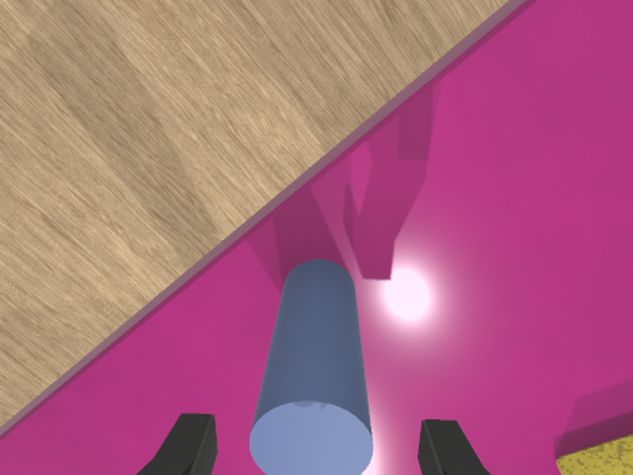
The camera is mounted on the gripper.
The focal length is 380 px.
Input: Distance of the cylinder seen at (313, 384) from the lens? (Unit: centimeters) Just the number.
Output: 9.2
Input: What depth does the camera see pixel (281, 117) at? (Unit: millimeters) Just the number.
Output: 743
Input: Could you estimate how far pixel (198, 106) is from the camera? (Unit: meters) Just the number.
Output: 0.740
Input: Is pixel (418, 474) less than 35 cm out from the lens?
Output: Yes
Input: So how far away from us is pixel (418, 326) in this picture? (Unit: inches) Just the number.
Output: 6.5
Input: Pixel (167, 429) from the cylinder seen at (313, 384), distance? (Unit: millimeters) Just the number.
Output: 143
